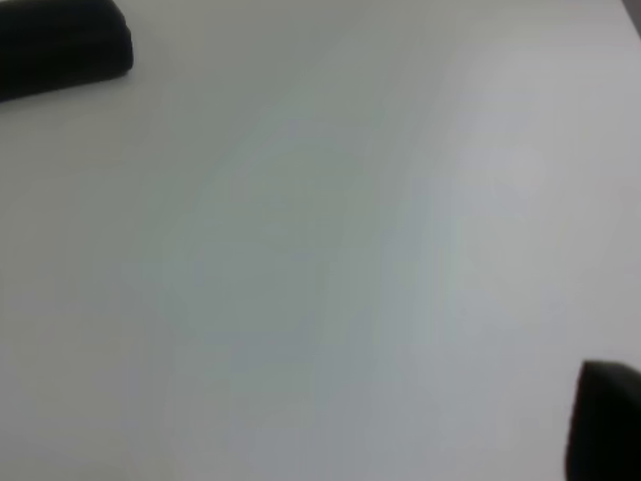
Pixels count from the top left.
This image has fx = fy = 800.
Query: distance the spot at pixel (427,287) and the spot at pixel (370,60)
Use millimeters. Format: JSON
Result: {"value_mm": 169}
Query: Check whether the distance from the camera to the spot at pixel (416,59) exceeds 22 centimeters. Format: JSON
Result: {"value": true}
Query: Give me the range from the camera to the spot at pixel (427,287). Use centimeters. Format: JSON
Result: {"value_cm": 41.5}
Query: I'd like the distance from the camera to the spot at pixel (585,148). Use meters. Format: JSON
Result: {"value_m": 0.475}
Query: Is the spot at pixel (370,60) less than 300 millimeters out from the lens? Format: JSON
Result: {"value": false}
